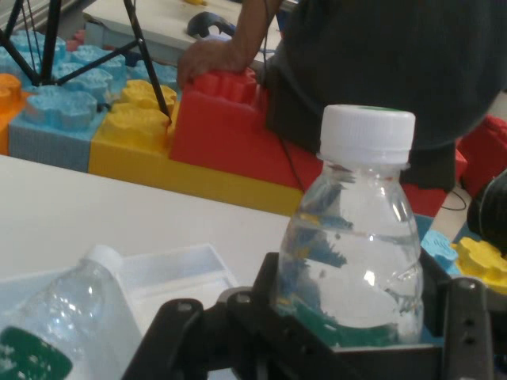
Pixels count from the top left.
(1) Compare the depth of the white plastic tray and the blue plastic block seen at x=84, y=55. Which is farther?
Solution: the blue plastic block
